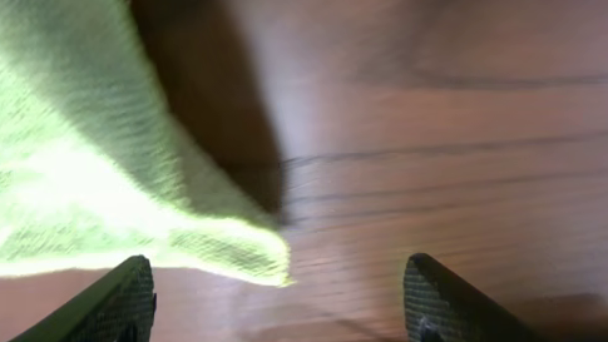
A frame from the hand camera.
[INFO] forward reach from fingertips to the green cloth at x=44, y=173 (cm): 4.8
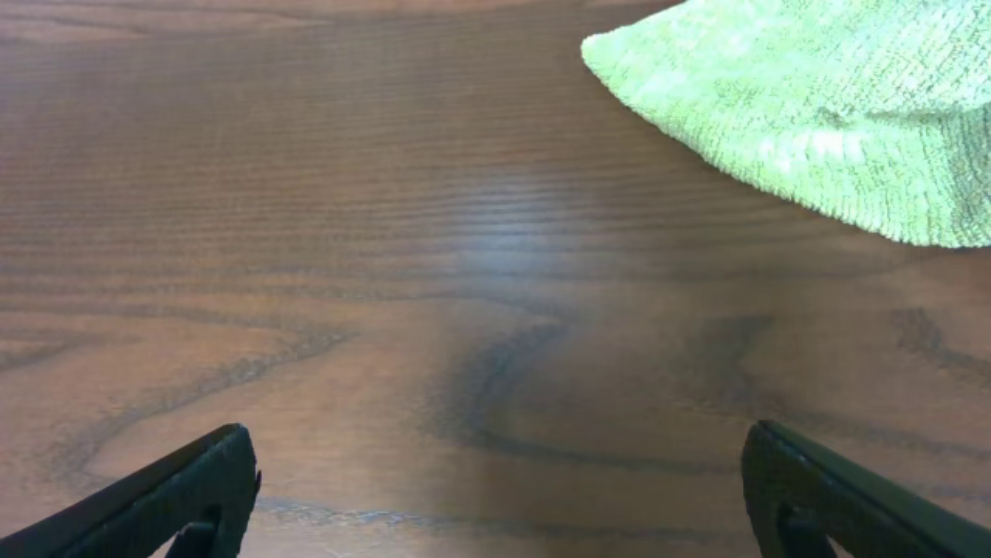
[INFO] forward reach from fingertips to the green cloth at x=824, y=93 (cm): 15.4
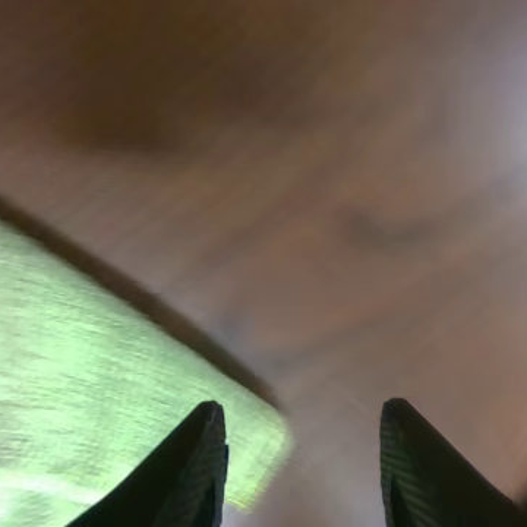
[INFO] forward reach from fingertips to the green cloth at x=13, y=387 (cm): 5.6
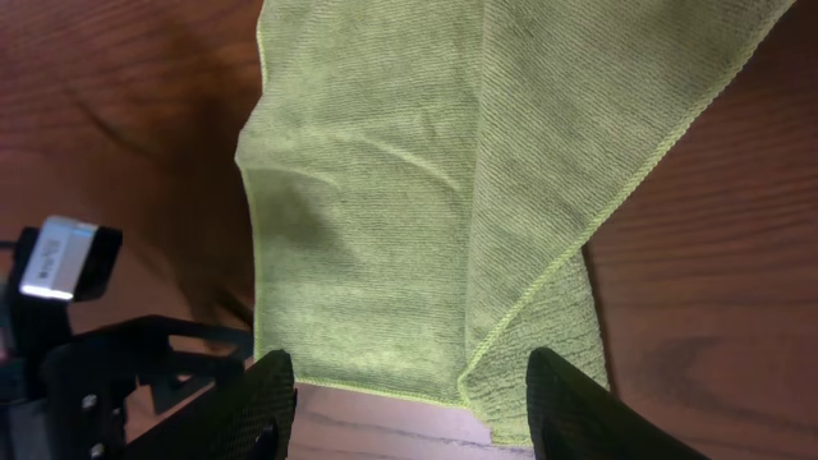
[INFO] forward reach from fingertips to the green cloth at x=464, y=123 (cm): 15.2
